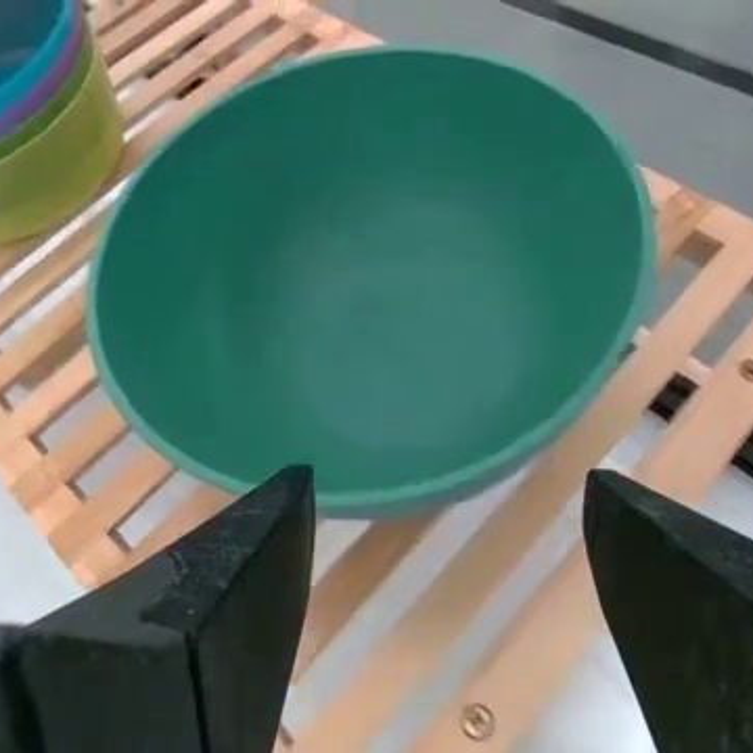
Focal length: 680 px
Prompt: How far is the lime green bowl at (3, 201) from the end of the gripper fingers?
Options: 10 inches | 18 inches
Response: 10 inches

